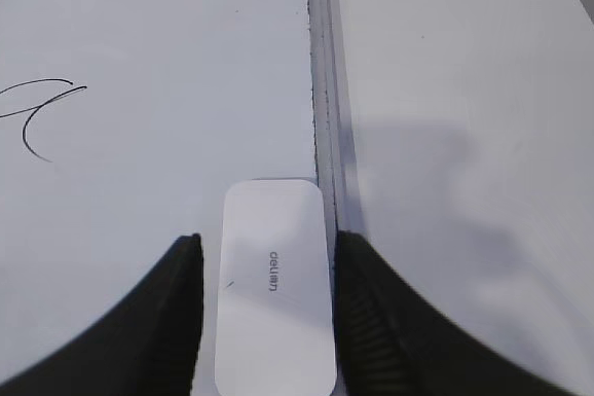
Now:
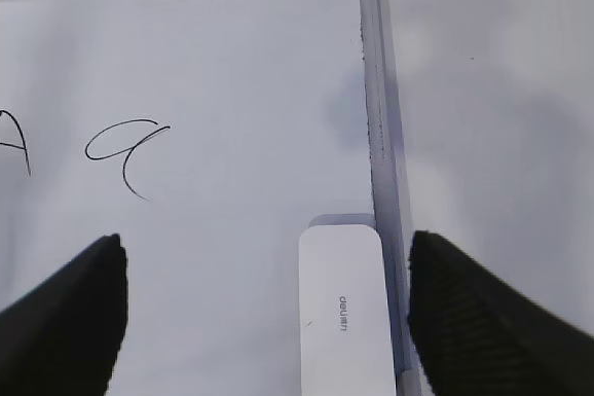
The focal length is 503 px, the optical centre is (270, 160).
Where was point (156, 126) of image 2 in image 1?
[70, 85]
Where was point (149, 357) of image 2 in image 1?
[21, 339]
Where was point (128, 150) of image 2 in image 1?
[34, 109]
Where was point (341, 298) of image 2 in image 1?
[272, 254]
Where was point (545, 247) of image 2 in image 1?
[509, 213]
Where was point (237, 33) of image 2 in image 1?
[175, 3]
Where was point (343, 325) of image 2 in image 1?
[273, 285]
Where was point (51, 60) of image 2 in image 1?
out of view
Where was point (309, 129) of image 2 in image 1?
[247, 92]
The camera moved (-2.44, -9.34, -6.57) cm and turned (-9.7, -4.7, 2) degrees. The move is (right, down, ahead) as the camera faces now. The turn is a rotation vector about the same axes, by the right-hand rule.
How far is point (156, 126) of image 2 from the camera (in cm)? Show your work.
In image 1: (70, 85)
Lens distortion: small
Without the rotation = (70, 85) rotated by (9.7, 4.7, -2) degrees = (106, 5)
Disparity in y = 5 - 126 = -121 px
Pixels from centre = 5 - 160 = -155 px
Depth = (focal length · move down - pixels from centre · move ahead) / disparity = (503 · (-9.34) - (-155) · (-6.57)) / (-121) = (-4698.02 - 1018.35) / (-121) = -5716.37 / (-121) = 47.2 cm
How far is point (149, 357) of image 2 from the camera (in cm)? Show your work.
In image 1: (21, 339)
Lens distortion: small
Without the rotation = (21, 339) rotated by (9.7, 4.7, -2) degrees = (84, 250)
Disparity in y = 250 - 357 = -107 px
Pixels from centre = 250 - 160 = 90 px
Depth = (focal length · move down - pixels from centre · move ahead) / disparity = (503 · (-9.34) - 90 · (-6.57)) / (-107) = (-4698.02 - (-591.3)) / (-107) = -4106.72 / (-107) = 38.4 cm
